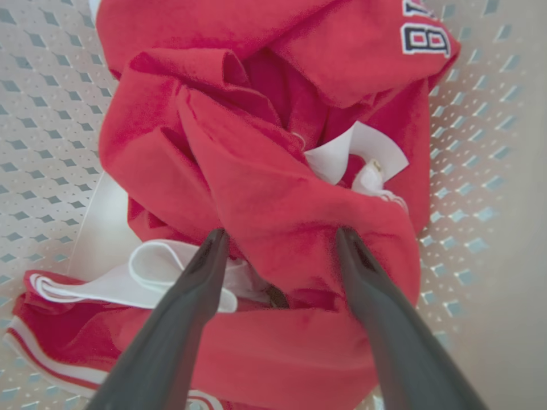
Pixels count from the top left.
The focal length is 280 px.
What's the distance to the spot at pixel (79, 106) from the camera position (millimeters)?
Around 165 mm
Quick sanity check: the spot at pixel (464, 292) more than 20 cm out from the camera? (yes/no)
No
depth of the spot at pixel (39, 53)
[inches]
Around 5.2 in
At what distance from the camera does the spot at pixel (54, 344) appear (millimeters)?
Around 162 mm
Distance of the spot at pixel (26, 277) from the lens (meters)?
Around 0.169 m
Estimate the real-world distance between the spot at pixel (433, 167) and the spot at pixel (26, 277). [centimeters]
Around 23.8 cm
